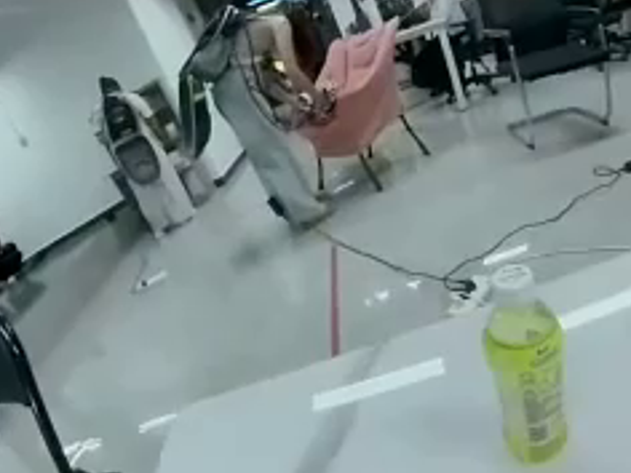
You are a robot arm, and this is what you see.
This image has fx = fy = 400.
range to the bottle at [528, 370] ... 289 millimetres.
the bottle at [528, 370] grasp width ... 56 millimetres.
